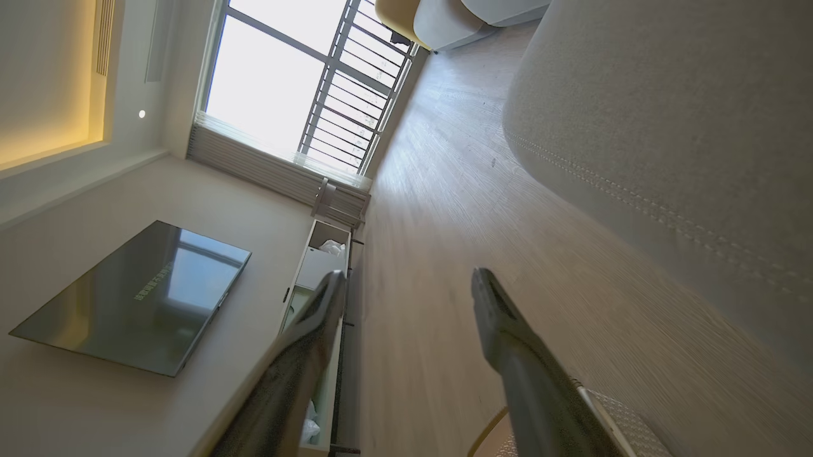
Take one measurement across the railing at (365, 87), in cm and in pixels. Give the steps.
Real span ≈ 78.0 cm
Edges: (322, 72), (395, 99)
Span in pixels = sqrt((395 - 322)^2 + (99 - 72)^2) = 78 px
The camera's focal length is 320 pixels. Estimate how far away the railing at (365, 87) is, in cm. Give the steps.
Depth = focal length * real span / span in pixels = 320 * 78.0 / 78 = 320.0 cm
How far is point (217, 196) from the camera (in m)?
2.988
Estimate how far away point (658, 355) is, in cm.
45.4
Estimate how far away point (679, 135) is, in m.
0.169
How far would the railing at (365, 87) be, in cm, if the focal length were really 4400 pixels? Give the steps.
Depth = focal length * real span / span in pixels = 4400 * 78.0 / 78 = 4400.0 cm
